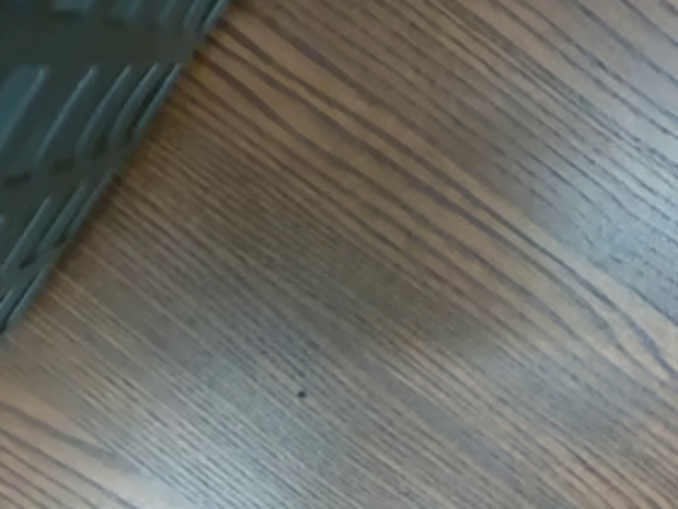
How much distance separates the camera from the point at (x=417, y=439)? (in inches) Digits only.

11

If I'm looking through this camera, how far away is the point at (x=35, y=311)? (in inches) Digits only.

11

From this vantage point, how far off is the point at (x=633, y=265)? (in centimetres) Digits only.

26

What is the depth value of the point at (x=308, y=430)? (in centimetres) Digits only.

28

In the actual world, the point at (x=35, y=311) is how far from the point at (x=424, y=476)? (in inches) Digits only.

6

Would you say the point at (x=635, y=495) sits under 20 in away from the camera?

Yes.

